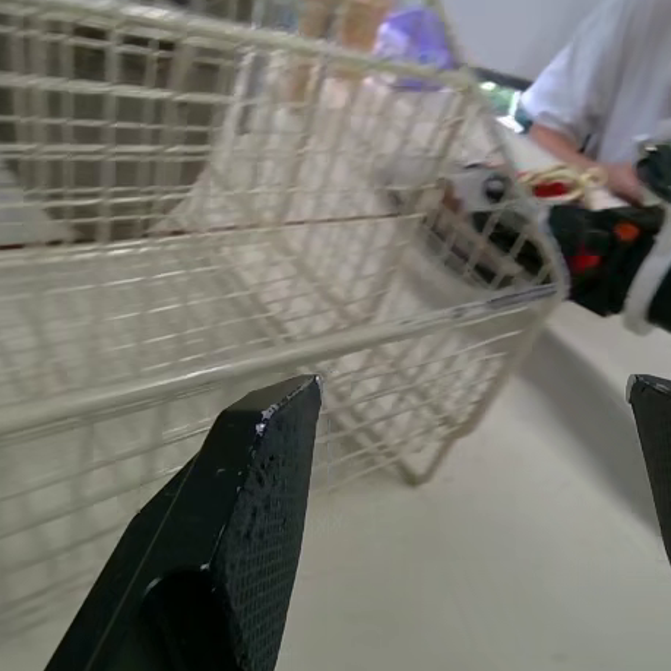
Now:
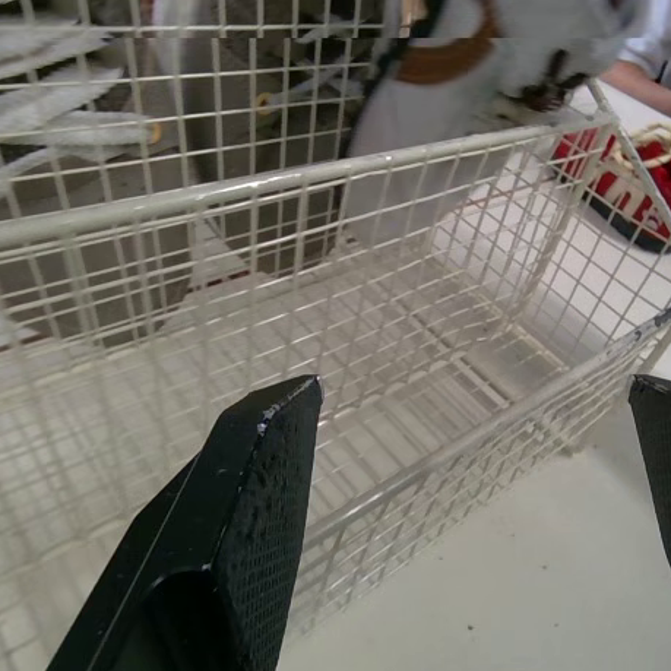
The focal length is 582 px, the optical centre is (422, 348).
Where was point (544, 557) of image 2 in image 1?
[355, 608]
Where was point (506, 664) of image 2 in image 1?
out of view
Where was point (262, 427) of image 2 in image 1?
on the gripper
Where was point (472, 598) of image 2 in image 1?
hidden
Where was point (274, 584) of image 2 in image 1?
on the gripper
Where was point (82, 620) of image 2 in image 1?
on the gripper
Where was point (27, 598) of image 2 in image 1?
out of view
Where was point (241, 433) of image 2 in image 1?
on the gripper
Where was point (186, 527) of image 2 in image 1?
on the gripper
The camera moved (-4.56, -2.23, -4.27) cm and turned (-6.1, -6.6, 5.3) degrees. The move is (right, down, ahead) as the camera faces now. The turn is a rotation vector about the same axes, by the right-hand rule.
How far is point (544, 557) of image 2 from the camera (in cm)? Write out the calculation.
In image 1: (355, 608)
Lens distortion: small
With the camera's turn undone = (355, 608) rotated by (6.1, 6.6, -5.3) degrees = (444, 538)
Shift in x = 444 - 544 = -100 px
Pixels from centre = 444 - 422 = 22 px
Depth = (focal length * move right - pixels from centre * move ahead) / shift = (582 * (-4.56) - 22 * (-4.27)) / (-100) = (-2653.92 - (-93.94)) / (-100) = -2559.98 / (-100) = 25.6 cm
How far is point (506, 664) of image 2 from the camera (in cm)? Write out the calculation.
In image 1: out of view, so can't triangulate
Depth by eye ≈ 21.7 cm
